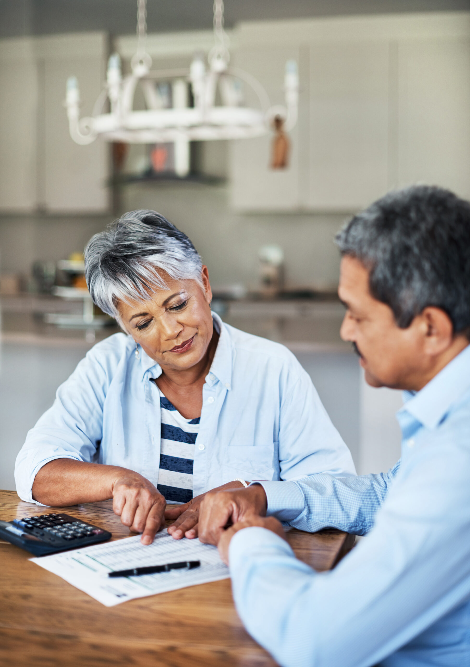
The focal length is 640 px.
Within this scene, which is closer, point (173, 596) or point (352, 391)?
point (173, 596)

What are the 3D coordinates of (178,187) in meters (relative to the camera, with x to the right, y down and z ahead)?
(-0.56, -1.46, 6.44)

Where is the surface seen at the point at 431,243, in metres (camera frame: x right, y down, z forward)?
(0.24, -0.11, 0.80)

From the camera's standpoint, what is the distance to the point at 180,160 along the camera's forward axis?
611 centimetres

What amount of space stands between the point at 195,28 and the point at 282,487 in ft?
18.9

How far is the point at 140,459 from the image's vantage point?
5.31 ft

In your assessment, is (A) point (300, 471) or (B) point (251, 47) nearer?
(A) point (300, 471)

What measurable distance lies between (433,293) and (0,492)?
1110mm

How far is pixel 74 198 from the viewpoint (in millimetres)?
6332

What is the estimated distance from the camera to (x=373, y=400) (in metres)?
3.67

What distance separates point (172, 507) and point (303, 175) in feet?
16.3

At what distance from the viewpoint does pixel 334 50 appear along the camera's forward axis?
5.73m

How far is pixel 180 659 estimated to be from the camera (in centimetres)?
80

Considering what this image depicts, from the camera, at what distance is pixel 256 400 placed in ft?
5.24

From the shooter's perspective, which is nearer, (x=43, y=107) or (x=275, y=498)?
(x=275, y=498)

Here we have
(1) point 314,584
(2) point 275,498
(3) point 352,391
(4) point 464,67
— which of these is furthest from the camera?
(4) point 464,67

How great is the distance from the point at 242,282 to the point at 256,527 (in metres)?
5.55

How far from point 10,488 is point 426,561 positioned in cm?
247

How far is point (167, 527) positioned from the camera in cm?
122

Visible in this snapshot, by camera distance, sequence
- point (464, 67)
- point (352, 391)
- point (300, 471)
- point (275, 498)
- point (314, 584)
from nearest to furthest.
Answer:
point (314, 584)
point (275, 498)
point (300, 471)
point (352, 391)
point (464, 67)

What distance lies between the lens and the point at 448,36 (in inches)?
221

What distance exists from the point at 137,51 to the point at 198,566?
620 cm

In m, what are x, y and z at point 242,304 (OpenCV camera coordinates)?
(0.06, -0.23, 5.14)
